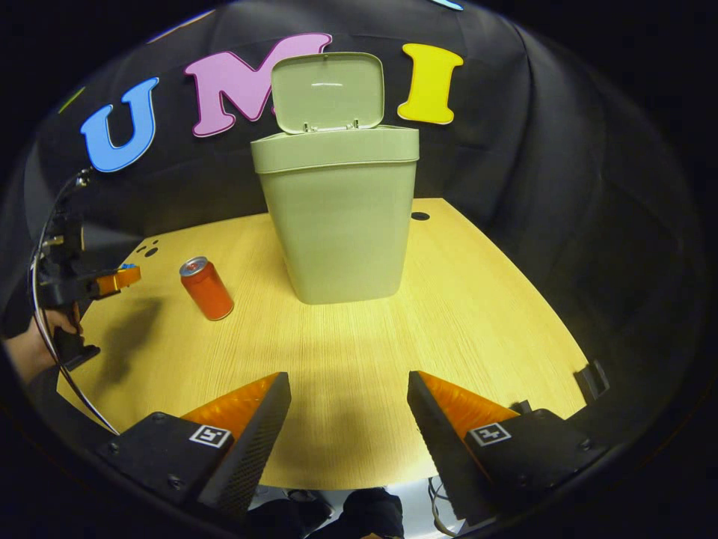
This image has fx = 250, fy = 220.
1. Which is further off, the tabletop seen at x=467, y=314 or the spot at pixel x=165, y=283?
The spot at pixel x=165, y=283.
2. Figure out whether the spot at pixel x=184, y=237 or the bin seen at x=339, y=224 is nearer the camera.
The bin seen at x=339, y=224.
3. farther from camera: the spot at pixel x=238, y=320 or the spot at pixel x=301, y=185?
The spot at pixel x=238, y=320.
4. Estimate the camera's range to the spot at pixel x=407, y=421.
Approximately 23.0 cm.
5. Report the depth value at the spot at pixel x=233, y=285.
Approximately 43.8 cm.
